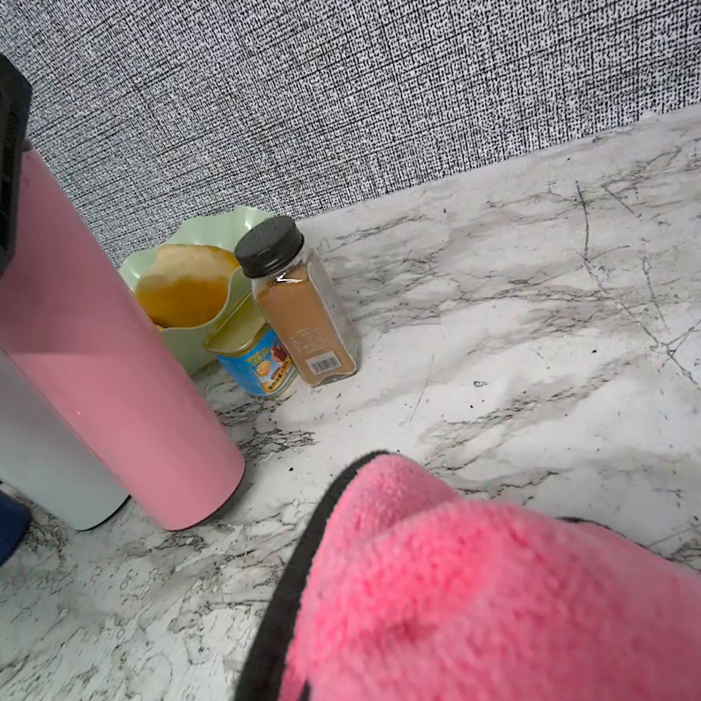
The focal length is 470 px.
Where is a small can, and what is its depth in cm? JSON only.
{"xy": [244, 343], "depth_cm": 33.8}
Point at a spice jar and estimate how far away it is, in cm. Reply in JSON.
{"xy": [296, 296], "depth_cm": 29.7}
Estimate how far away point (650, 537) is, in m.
0.199
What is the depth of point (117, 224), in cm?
72.7
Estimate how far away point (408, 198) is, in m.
0.512
